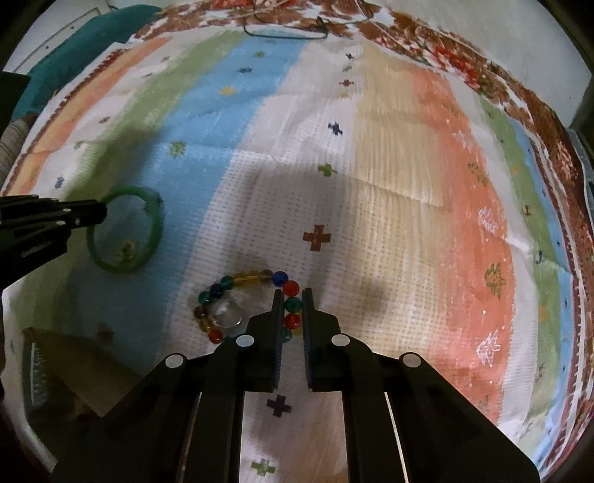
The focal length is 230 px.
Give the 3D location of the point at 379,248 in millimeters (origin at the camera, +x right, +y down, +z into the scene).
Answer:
(60, 4, 159)

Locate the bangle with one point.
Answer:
[156, 219]

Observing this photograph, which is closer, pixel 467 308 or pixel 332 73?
pixel 467 308

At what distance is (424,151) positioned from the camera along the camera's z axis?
207 millimetres

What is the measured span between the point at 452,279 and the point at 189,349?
205 mm

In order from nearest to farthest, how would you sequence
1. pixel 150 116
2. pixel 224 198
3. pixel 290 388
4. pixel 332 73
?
pixel 290 388
pixel 224 198
pixel 150 116
pixel 332 73

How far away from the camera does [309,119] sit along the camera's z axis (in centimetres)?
20.1

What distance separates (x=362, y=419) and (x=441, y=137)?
305 millimetres

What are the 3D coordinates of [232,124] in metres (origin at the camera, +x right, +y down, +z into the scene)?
(-0.062, -0.115, 0.196)

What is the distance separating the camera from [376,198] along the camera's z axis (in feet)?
0.571

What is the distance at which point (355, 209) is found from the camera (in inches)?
6.63

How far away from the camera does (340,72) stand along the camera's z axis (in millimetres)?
256

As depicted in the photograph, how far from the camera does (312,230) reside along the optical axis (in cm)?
16.1

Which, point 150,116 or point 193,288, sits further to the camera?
point 150,116

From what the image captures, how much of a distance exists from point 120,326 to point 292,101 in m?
0.264

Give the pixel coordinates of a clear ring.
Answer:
(227, 315)

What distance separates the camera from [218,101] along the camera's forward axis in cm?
21.6

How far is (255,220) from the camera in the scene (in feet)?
0.529

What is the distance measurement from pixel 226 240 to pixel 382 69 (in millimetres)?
365
